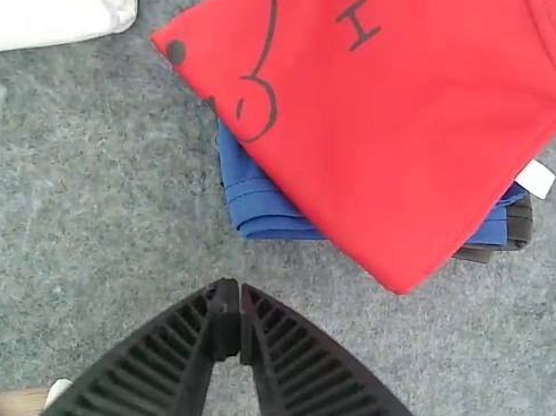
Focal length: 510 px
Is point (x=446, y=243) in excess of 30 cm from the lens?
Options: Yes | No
No
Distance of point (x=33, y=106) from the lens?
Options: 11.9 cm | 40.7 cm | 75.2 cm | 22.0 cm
22.0 cm
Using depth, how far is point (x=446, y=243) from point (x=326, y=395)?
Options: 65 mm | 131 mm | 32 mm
131 mm
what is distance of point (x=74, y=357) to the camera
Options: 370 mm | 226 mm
226 mm
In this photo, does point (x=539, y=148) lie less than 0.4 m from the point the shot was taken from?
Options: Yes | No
Yes
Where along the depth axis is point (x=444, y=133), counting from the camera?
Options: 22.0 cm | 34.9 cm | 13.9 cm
22.0 cm
